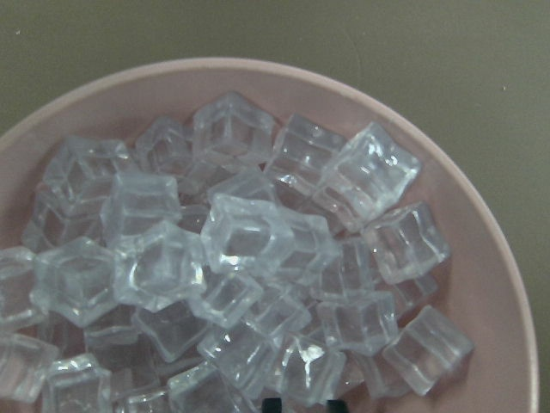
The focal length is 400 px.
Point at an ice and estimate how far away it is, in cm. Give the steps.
Location: (428, 348)
Endpoints: (404, 328), (449, 373)
Size in the image = sqrt((449 - 404)^2 + (373 - 328)^2) = 64 px
True size: about 2.4 cm
Distance = focal length * true size / size in the image = 400 * 2.4 / 64 = 15.0 cm
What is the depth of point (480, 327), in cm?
15.1
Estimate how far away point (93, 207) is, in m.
0.148
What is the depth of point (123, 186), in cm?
14.7
